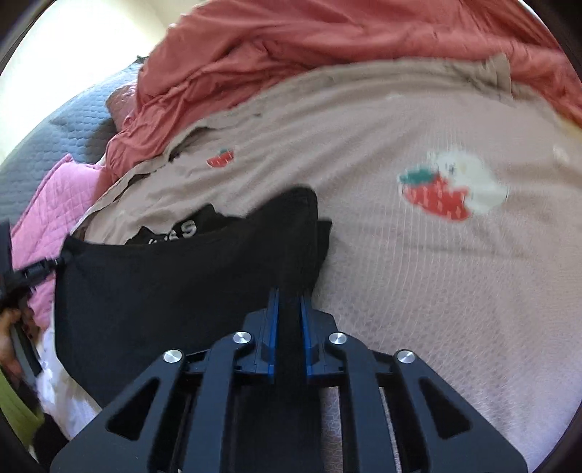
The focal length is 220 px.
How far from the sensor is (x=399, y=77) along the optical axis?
0.259m

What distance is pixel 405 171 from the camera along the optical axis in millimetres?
172

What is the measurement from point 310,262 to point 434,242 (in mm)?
87

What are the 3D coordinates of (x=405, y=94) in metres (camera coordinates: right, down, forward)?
(0.179, -0.223, 0.256)

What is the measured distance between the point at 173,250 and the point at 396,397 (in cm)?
20.9

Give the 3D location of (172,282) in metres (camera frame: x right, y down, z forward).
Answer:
(-0.098, 0.037, 0.167)

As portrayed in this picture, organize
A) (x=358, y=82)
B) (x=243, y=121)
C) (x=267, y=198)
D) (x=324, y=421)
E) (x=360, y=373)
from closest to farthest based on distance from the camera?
(x=360, y=373)
(x=324, y=421)
(x=267, y=198)
(x=358, y=82)
(x=243, y=121)

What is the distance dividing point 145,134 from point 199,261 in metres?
0.489

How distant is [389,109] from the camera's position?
24.3 centimetres

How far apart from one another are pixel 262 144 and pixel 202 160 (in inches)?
4.60

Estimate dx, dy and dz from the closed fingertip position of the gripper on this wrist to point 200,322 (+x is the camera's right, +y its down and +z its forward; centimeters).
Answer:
(-6.4, 2.3, 1.2)

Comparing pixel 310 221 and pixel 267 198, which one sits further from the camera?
pixel 267 198

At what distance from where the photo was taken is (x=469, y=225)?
119 mm

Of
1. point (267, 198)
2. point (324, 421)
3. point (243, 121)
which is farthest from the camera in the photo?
point (243, 121)

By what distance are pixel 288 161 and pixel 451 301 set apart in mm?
216

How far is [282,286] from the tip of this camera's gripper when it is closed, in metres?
0.010

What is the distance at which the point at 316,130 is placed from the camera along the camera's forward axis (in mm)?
264

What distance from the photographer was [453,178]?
5.68 inches

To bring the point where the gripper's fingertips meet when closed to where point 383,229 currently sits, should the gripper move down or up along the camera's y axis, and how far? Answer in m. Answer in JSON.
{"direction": "up", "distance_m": 0.043}

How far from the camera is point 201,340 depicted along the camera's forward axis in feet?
0.439

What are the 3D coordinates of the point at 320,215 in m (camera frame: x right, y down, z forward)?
(0.026, -0.020, 0.186)

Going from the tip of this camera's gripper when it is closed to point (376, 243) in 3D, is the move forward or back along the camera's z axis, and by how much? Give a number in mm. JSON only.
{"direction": "forward", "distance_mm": 20}

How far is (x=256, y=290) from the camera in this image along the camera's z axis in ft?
0.468

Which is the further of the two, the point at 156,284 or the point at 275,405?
the point at 156,284

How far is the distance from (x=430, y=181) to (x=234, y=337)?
7.10 inches

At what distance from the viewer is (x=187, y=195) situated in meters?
0.296
